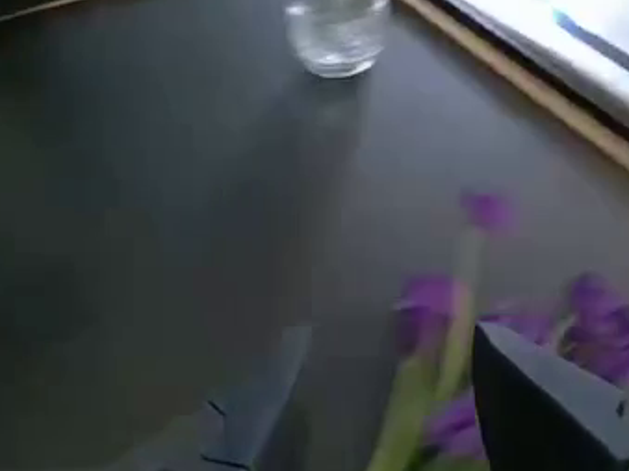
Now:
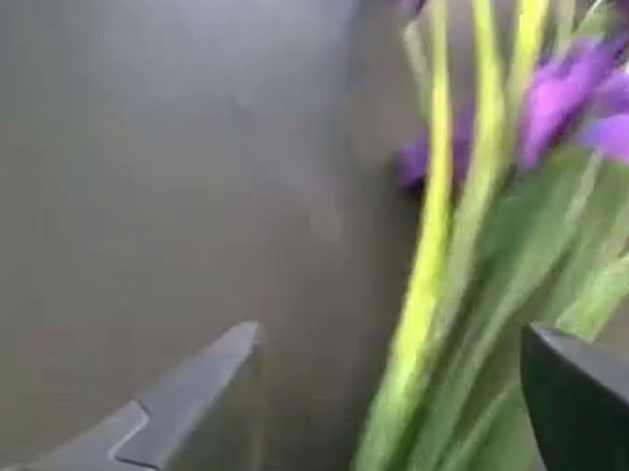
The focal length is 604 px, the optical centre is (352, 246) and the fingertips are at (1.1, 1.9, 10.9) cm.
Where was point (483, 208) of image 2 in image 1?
[403, 459]
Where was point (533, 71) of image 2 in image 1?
[444, 401]
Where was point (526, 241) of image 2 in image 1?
out of view
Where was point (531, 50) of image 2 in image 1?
[449, 390]
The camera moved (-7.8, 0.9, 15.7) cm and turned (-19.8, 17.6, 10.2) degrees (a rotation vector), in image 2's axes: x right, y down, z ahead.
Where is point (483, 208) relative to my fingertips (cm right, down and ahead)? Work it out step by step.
Same point in image 1: (403, 459)
Lens distortion: small
Corrected for the turn = (403, 459) rotated by (19.8, -17.6, -10.2) degrees = (234, 248)
Parallax in x = 234 - 483 = -249 px
Pixels from centre = 234 - 352 = -118 px
Depth = (focal length * move right - pixels from centre * move ahead) / parallax = (604 * (-7.8) - (-118) * 15.7) / (-249) = (-4711.2 - (-1852.6)) / (-249) = -2858.6 / (-249) = 11.5 cm
Right of the camera = (x - centre x) * depth / focal length = (483 - 352) * 11.5 / 604 = 2.5 cm
Down from the camera = (y - centre y) * depth / focal length = (208 - 246) * 11.5 / 604 = -0.7 cm
From the fingertips = (right, down, depth) - fingertips = (2.5, -0.7, 11.5) - (1.1, 1.9, 10.9) = (1.4, -2.6, 0.6) cm
Would the fingertips close on that exact spot? no
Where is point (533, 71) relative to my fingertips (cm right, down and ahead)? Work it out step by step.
Same point in image 1: (444, 401)
Lens distortion: small
Corrected for the turn = (444, 401) rotated by (19.8, -17.6, -10.2) degrees = (263, 187)
Parallax in x = 263 - 533 = -270 px
Pixels from centre = 263 - 352 = -89 px
Depth = (focal length * move right - pixels from centre * move ahead) / parallax = (604 * (-7.8) - (-89) * 15.7) / (-270) = (-4711.2 - (-1397.3)) / (-270) = -3313.9 / (-270) = 12.3 cm
Right of the camera = (x - centre x) * depth / focal length = (533 - 352) * 12.3 / 604 = 3.7 cm
Down from the camera = (y - centre y) * depth / focal length = (71 - 246) * 12.3 / 604 = -3.6 cm
From the fingertips = (right, down, depth) - fingertips = (3.7, -3.6, 12.3) - (1.1, 1.9, 10.9) = (2.6, -5.5, 1.4) cm
Would the fingertips close on that exact spot? no
